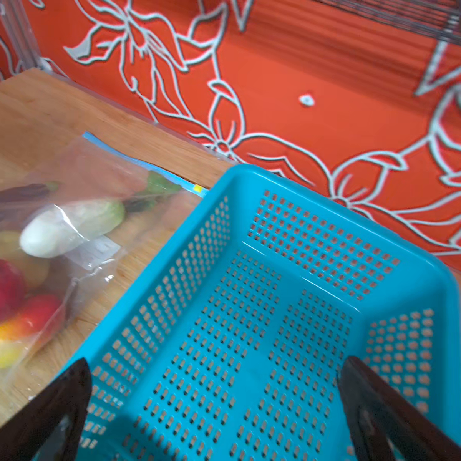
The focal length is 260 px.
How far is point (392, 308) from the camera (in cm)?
30.0
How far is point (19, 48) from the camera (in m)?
0.584
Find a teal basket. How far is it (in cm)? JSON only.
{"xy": [278, 287], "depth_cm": 34.7}
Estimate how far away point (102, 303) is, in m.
0.317
